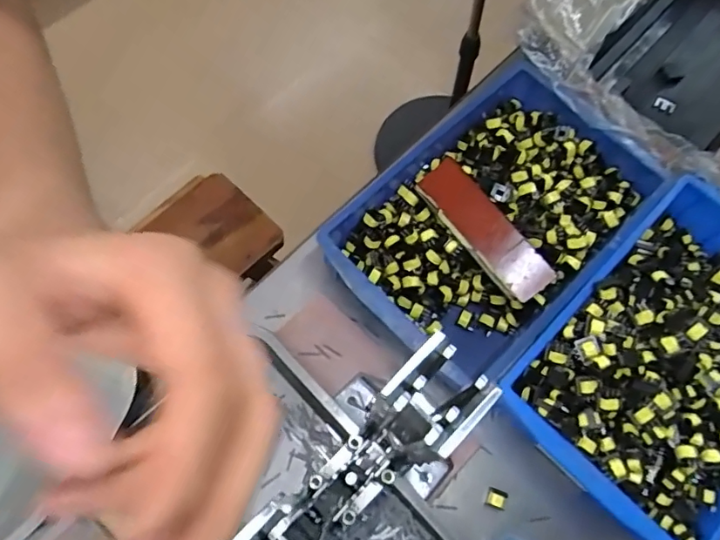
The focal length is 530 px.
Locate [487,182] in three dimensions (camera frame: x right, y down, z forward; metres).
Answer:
(0.152, -0.104, 0.632)

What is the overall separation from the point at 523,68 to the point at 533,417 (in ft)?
1.39

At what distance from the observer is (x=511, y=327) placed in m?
0.60

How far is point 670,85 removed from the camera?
0.72 meters

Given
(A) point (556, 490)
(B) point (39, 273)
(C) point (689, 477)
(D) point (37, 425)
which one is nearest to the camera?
(D) point (37, 425)

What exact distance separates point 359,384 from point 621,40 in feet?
1.94

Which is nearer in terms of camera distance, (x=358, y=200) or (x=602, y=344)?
(x=602, y=344)

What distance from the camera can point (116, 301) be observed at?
163mm

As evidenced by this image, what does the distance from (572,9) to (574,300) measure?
390mm

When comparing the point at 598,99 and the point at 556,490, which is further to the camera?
the point at 598,99

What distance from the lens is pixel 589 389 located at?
0.50 meters

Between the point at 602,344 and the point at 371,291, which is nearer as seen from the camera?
the point at 602,344

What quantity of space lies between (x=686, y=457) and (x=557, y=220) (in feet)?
0.89

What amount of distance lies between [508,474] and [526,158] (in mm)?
365

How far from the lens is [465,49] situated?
4.127ft

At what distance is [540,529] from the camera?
55.1 cm

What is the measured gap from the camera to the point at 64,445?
0.456ft

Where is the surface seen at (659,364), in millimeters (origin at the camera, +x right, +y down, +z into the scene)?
(280, 88, 498)

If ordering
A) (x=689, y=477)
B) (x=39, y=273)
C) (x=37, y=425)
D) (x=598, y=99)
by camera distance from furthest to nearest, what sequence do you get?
(x=598, y=99), (x=689, y=477), (x=39, y=273), (x=37, y=425)

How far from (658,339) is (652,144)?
26.2 centimetres

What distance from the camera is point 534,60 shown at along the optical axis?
671mm

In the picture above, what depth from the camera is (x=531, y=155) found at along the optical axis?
651mm

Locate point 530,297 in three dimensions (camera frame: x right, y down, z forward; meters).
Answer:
(0.182, 0.029, 0.568)
